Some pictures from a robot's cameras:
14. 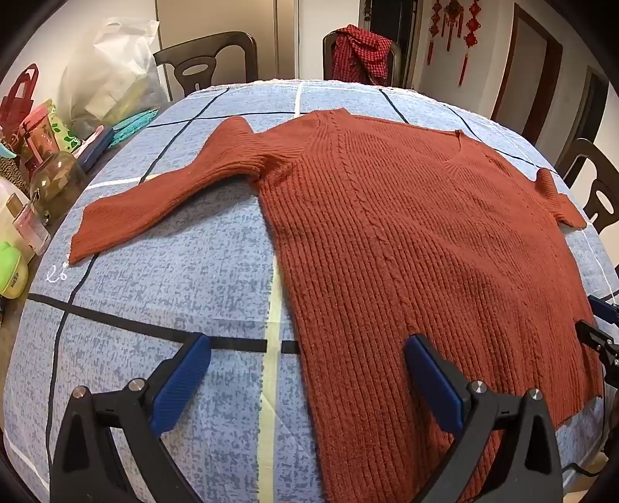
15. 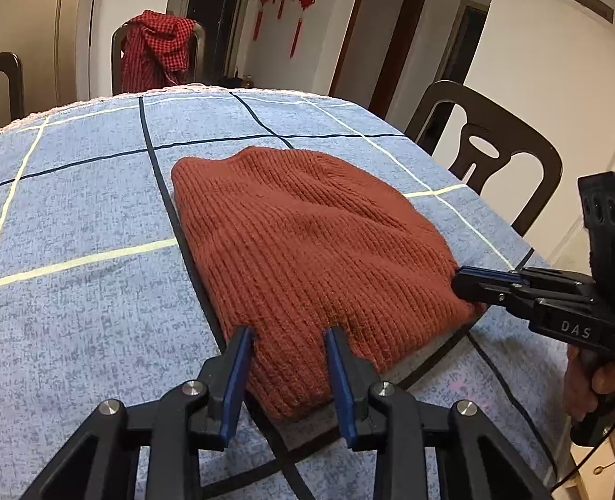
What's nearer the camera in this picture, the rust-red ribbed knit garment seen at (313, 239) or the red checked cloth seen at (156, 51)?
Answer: the rust-red ribbed knit garment
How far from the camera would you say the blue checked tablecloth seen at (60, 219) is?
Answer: 160 mm
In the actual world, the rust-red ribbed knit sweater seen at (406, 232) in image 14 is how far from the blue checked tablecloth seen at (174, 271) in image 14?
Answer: 147 mm
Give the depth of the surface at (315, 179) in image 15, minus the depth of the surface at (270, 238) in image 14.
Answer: 79 mm
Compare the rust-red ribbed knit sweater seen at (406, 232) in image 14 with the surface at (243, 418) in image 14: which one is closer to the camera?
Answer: the surface at (243, 418) in image 14
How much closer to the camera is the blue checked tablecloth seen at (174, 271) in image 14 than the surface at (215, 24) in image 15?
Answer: 2639 mm
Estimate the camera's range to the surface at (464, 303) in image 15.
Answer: 169 mm
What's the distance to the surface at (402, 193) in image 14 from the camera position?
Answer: 168 mm
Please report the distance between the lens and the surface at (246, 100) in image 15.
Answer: 421 mm
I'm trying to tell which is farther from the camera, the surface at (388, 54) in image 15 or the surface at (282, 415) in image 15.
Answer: the surface at (388, 54) in image 15
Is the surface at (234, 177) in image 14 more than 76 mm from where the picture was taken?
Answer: yes
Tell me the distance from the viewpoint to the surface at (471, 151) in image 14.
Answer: 240 mm
